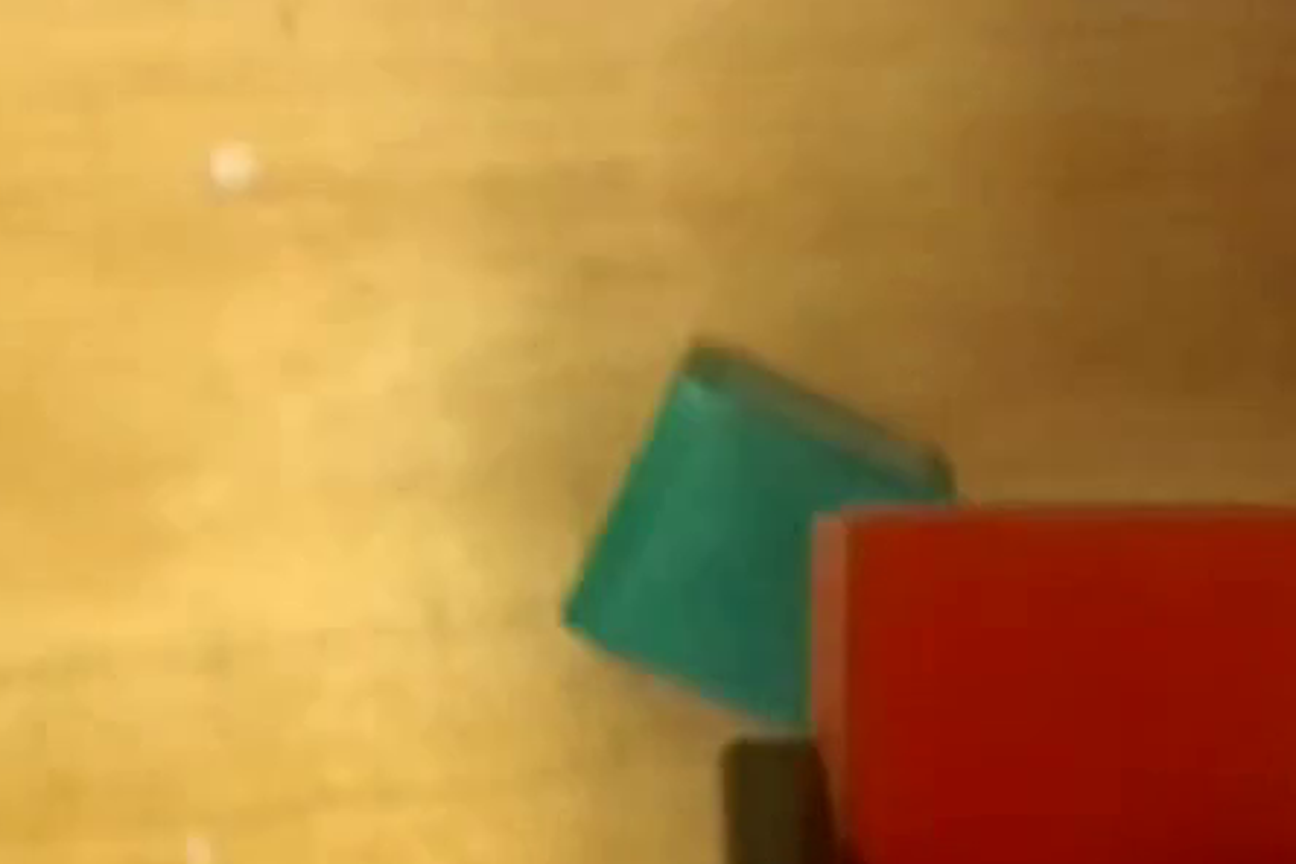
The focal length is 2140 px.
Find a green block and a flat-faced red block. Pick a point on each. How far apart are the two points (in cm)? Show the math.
Green block: pixel (693, 599), depth ≈ 23.4 cm
Flat-faced red block: pixel (1096, 664), depth ≈ 15.0 cm
Difference in the image plane ≈ 3.0 cm
Depth difference = 23.4 - 15.0 = 8.4 cm
Distance = sqrt(difference in the image plane^2 + depth difference^2) = sqrt(3.0^2 + 8.4^2) = 8.9 cm
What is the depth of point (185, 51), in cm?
24.3
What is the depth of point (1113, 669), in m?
0.15
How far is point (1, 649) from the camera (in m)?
0.27
